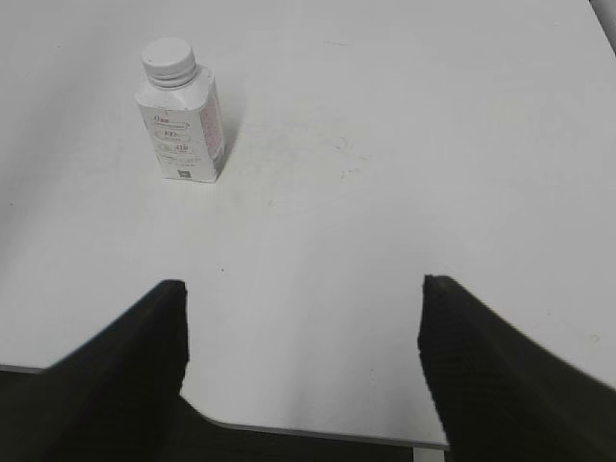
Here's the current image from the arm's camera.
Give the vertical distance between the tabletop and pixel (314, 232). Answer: 0.0 centimeters
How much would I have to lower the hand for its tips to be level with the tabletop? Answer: 22.4 centimeters
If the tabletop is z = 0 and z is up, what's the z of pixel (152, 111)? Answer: 8.3 centimeters
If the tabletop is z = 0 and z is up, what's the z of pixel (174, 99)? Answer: 9.3 centimeters
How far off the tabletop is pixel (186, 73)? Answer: 10.9 centimeters
